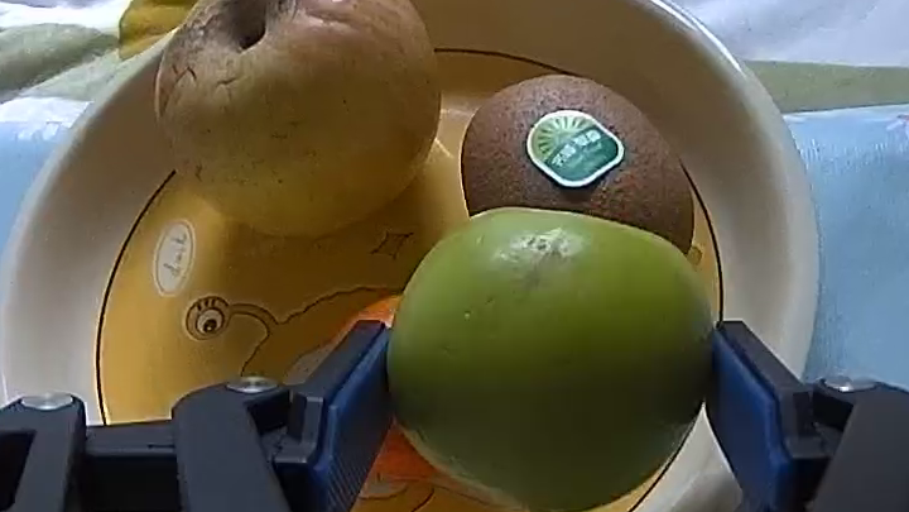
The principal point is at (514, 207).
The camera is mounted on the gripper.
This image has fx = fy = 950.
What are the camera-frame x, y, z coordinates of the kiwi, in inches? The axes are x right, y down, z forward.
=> (0.9, 0.7, 8.1)
